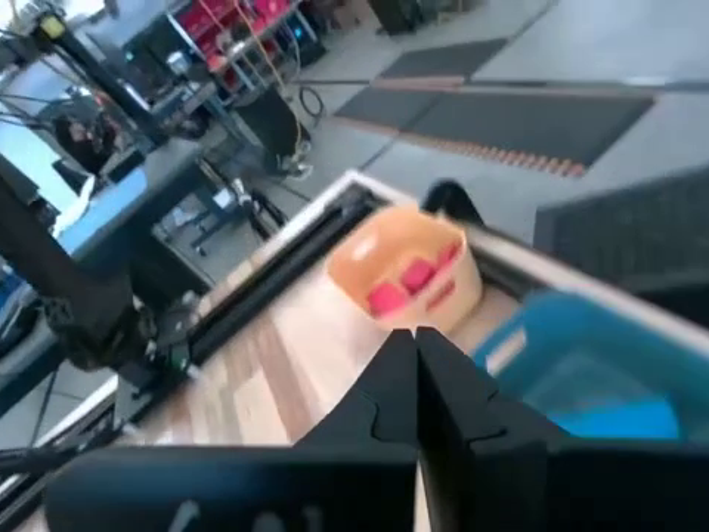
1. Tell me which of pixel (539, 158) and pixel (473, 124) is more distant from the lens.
It's pixel (473, 124).
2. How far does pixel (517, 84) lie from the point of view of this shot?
The camera is 9.1 feet from pixel (517, 84).
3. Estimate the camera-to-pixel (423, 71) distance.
I'd estimate 12.4 feet.
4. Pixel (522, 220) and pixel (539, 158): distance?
~1.3 feet
